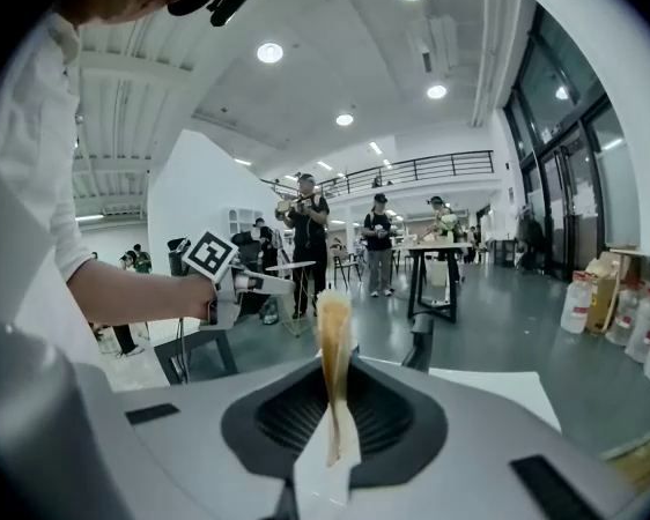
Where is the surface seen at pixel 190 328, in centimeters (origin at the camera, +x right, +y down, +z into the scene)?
(-72.7, 35.1, 77.5)

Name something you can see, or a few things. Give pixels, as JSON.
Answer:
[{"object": "toothbrush", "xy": [334, 346]}]

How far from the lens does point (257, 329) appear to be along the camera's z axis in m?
1.84

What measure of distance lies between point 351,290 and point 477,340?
7.014 feet

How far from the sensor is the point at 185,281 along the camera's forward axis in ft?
0.79

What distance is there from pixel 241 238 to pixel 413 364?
264.4 cm

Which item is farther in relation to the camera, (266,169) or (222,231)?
(266,169)

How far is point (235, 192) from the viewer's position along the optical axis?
12.490 ft

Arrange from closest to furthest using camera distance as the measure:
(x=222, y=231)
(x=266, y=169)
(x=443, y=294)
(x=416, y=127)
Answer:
(x=443, y=294)
(x=222, y=231)
(x=416, y=127)
(x=266, y=169)

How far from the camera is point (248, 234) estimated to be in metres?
2.46

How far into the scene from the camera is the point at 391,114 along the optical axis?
193.41 inches

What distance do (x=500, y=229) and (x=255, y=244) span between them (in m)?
6.51

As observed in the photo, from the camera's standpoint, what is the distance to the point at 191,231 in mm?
2839

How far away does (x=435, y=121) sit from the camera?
4.60 meters

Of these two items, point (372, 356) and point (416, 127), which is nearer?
point (372, 356)

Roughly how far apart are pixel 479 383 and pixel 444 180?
6.39 metres

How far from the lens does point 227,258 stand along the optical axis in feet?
0.85

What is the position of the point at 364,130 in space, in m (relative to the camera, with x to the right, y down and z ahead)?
(1.436, -5.082, 5.856)
